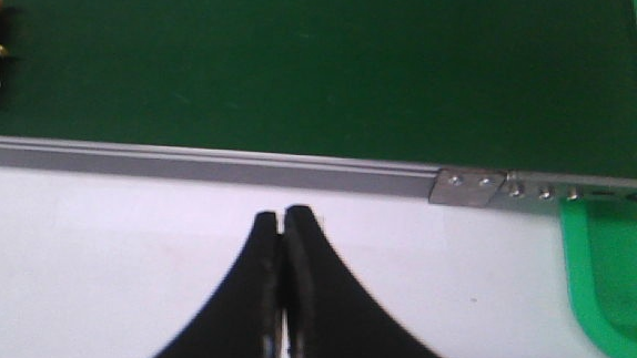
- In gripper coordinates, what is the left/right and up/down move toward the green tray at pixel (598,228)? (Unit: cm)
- 18.9 cm to the right and 11.7 cm down
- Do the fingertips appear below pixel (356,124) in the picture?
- yes
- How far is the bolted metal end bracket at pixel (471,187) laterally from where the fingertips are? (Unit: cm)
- 10.5 cm to the right
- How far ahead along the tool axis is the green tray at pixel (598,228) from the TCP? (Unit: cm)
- 18.8 cm
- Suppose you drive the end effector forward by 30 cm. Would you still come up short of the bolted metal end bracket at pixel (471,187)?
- no
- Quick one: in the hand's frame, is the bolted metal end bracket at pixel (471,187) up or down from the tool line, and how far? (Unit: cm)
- 8.3 cm down
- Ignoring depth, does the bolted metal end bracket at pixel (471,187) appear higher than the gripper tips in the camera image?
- yes
